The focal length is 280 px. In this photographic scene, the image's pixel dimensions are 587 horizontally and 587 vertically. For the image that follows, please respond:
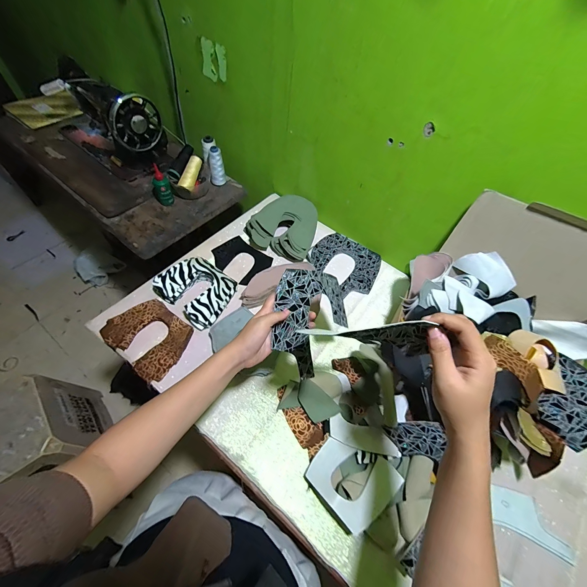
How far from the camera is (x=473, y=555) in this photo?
0.791 feet

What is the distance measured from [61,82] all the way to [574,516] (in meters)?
1.500

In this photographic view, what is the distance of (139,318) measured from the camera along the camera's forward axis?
603mm

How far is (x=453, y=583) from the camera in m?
0.239

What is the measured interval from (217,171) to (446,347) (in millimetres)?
799

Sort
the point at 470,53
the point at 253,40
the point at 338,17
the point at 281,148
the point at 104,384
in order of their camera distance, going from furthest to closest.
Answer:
the point at 104,384, the point at 281,148, the point at 253,40, the point at 338,17, the point at 470,53

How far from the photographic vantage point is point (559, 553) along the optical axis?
0.452m

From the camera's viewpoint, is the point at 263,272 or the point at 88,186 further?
the point at 88,186

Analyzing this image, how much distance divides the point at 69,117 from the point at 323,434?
128.3 centimetres

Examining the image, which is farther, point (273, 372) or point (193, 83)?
point (193, 83)

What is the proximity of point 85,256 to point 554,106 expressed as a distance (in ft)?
5.496

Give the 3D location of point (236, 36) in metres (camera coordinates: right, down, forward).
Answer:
(-0.130, -0.588, 0.639)

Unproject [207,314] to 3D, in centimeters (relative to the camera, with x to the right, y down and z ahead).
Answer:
(-18.6, 4.5, 60.7)

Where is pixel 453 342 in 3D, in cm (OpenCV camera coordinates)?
(15.9, 4.9, 27.8)

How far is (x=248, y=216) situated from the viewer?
2.585 ft

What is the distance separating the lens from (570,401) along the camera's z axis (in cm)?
44.2

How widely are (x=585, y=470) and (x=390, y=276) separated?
52.2 cm

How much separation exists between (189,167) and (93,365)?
1.021 metres

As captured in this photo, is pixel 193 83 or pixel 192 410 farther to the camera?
pixel 193 83

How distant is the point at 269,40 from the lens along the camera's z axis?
593mm

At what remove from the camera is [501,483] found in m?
0.499

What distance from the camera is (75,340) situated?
1312 mm

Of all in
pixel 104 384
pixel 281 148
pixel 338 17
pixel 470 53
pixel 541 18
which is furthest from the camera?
pixel 104 384
